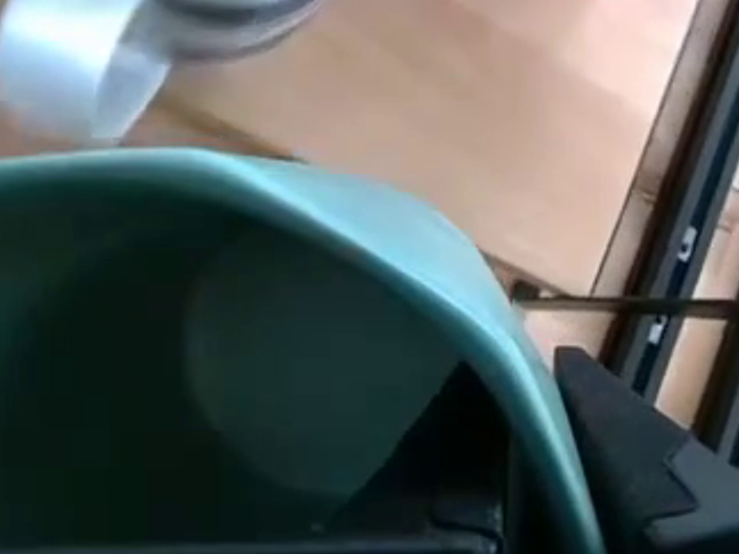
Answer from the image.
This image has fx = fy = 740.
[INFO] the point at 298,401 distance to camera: 0.146 metres
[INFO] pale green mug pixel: 122,372
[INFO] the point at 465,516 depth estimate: 0.061 metres
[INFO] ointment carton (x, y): Can't see any ointment carton
